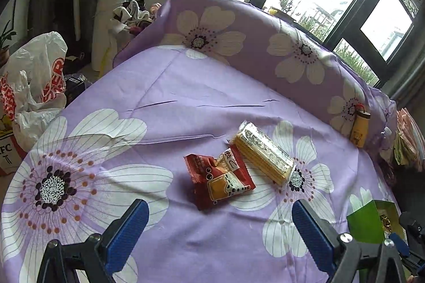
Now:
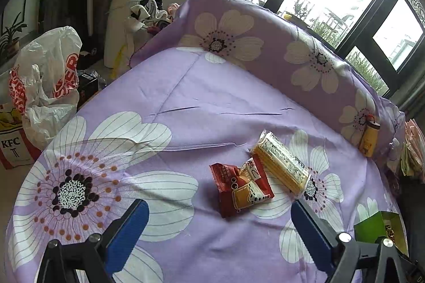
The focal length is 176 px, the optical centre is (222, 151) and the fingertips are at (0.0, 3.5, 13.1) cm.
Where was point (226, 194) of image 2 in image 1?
[200, 184]
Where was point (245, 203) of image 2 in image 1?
[222, 194]
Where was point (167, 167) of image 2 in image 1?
[141, 160]
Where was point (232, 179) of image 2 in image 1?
[206, 169]
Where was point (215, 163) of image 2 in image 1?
[190, 154]
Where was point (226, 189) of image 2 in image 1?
[201, 180]
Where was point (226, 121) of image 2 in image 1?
[203, 114]
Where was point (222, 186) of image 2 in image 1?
[197, 177]
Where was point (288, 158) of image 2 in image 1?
[270, 148]
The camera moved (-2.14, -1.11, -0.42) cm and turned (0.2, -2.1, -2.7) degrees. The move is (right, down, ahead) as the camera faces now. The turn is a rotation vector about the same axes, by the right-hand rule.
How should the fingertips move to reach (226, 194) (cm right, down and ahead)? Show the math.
In image 1: (200, 184)
Lens distortion: small
Corrected for the turn = (200, 184) rotated by (-0.2, 2.1, 2.7) degrees = (205, 184)
Disparity in x = 205 - 226 = -21 px
Pixels from centre = 205 - 222 = -17 px
Depth = (focal length * move right - pixels from centre * move ahead) / disparity = (176 * (-2.14) - (-17) * (-0.42)) / (-21) = (-376.64 - 7.14) / (-21) = -383.78 / (-21) = 18.3 cm
Right of the camera = (x - centre x) * depth / focal length = (226 - 222) * 18.3 / 176 = 0.4 cm
Down from the camera = (y - centre y) * depth / focal length = (194 - 151) * 18.3 / 176 = 4.5 cm
From the fingertips = (right, down, depth) - fingertips = (0.4, 4.5, 18.3) - (0.0, 3.5, 13.1) = (0.4, 1.0, 5.2) cm
Would the fingertips close on that exact spot? no
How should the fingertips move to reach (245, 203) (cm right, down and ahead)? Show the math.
In image 1: (222, 194)
Lens distortion: small
Corrected for the turn = (222, 194) rotated by (-0.2, 2.1, 2.7) degrees = (226, 195)
Disparity in x = 226 - 245 = -19 px
Pixels from centre = 226 - 222 = 4 px
Depth = (focal length * move right - pixels from centre * move ahead) / disparity = (176 * (-2.14) - 4 * (-0.42)) / (-19) = (-376.64 - (-1.68)) / (-19) = -374.96 / (-19) = 19.7 cm
Right of the camera: about 2.7 cm
Down from the camera: about 6.0 cm
From the fingertips = (right, down, depth) - fingertips = (2.7, 6.0, 19.7) - (0.0, 3.5, 13.1) = (2.7, 2.5, 6.6) cm
Would the fingertips close on that exact spot? no
